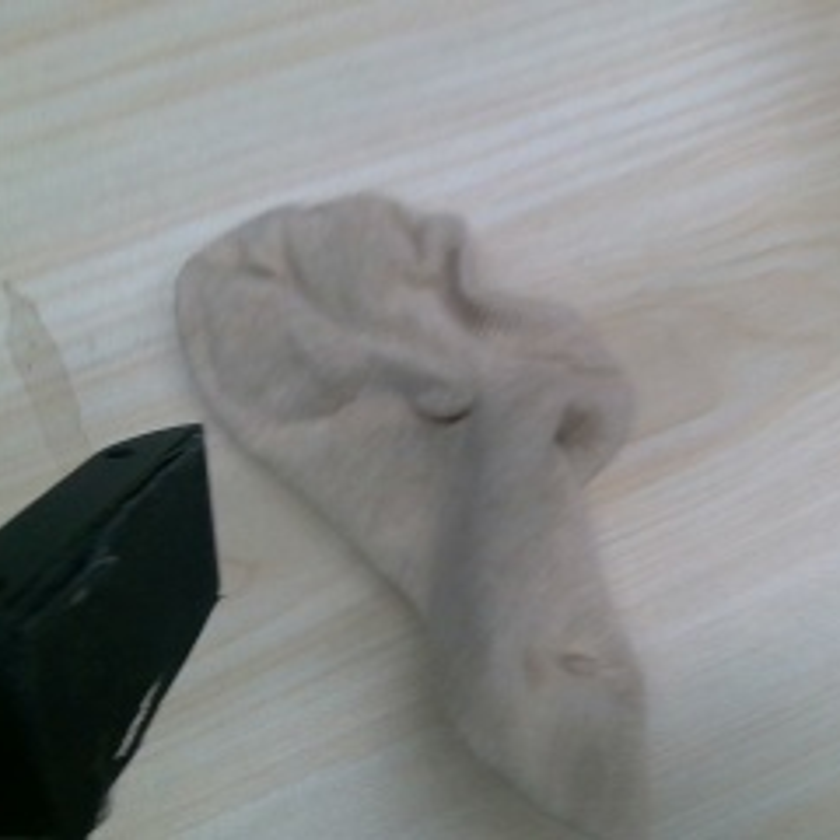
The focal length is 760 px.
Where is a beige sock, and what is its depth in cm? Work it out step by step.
Location: (421, 393)
Opposite edges: (275, 211), (643, 683)
Size in the image = √((643 - 275)² + (683 - 211)²) = 599 px
Real size ≈ 14.1 cm
Distance = focal length · real size / size in the image = 760 · 14.1 / 599 = 17.9 cm
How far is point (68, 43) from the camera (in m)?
0.18
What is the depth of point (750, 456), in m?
0.18
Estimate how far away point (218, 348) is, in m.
0.18
